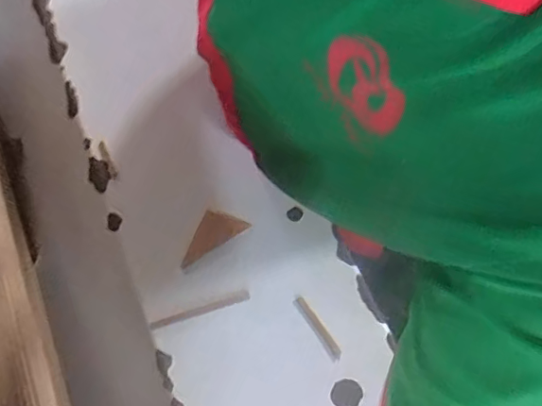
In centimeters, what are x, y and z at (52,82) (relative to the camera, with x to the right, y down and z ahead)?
(-28.7, -15.8, 70.1)

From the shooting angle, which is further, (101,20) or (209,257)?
(101,20)

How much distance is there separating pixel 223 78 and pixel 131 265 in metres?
0.201

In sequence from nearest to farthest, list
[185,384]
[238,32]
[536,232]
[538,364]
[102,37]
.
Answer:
[536,232] → [538,364] → [238,32] → [185,384] → [102,37]

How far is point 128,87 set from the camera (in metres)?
0.588

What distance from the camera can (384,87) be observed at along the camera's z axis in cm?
25.0

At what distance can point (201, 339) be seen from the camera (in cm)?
48.2

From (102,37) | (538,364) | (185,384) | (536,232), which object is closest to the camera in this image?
(536,232)

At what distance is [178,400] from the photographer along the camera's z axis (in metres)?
0.467

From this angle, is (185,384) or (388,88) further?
(185,384)

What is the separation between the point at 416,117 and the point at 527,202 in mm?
64

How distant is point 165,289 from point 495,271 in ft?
1.135

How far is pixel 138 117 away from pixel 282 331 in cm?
27.4

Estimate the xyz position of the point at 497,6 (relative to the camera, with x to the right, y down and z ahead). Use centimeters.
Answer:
(8.1, -7.1, 19.1)

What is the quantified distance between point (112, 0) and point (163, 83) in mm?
133

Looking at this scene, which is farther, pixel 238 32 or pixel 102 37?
pixel 102 37

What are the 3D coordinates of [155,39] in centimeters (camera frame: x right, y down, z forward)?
(-13.0, -18.5, 60.2)

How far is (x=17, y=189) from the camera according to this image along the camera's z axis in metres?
0.646

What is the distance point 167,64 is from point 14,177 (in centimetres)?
24.1

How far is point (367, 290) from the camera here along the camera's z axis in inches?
19.46

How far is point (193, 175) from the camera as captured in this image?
54.5cm

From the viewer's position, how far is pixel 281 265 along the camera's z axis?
1.655 feet

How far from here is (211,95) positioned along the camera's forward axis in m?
0.570
